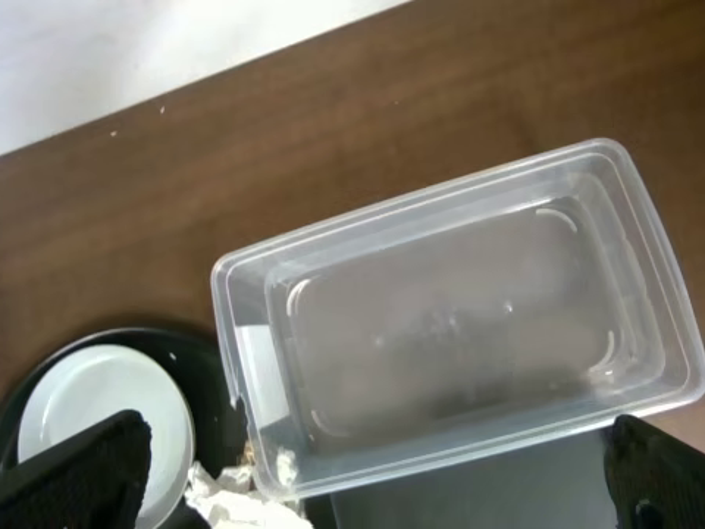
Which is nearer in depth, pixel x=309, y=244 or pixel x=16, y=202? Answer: Pixel x=309, y=244, it seems.
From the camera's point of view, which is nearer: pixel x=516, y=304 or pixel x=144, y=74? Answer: Going with pixel x=516, y=304.
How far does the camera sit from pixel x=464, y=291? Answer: The depth is 0.427 m.
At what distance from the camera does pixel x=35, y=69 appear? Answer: Looks like 0.446 m.
